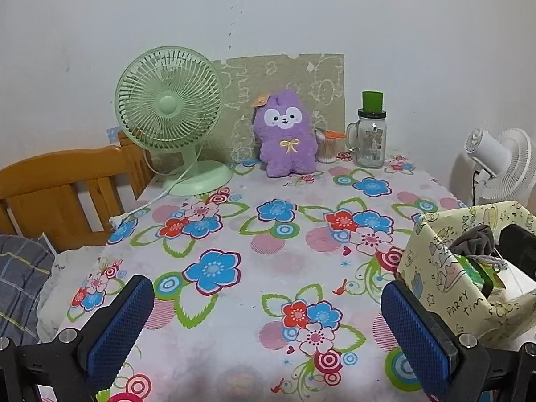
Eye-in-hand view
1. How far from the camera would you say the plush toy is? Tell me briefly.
The camera is 62.8 cm from the plush toy.
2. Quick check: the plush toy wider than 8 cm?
Yes
